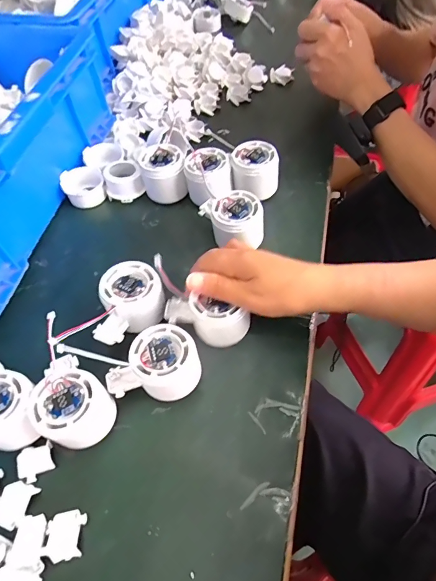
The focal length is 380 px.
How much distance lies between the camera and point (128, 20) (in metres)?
0.74

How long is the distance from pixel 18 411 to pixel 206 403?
156 millimetres

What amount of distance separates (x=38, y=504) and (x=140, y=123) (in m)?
0.52

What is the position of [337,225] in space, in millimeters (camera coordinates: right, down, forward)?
(270, -142, 843)

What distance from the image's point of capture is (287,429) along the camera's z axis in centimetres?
32.5

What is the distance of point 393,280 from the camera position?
31.9cm

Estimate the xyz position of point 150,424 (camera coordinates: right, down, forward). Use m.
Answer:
(-0.061, 0.126, 0.344)

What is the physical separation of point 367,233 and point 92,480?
699 mm

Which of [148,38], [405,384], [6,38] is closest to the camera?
[6,38]

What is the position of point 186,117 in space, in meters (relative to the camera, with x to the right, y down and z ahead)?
(-0.045, -0.260, 0.621)

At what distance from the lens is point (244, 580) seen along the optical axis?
263mm

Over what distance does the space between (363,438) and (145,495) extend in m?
0.30

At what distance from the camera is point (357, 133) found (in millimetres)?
503

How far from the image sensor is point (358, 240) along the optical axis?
0.81m

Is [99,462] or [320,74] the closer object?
[99,462]

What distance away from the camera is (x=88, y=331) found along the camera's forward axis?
1.248 feet

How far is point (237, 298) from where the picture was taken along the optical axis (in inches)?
13.53

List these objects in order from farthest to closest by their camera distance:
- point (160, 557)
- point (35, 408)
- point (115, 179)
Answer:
point (115, 179) > point (35, 408) > point (160, 557)

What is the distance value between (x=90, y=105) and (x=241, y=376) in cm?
44.5

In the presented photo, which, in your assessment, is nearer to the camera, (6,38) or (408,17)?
(6,38)

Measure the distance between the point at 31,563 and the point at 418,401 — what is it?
3.017 feet

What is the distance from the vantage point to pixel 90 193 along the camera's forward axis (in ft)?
1.73
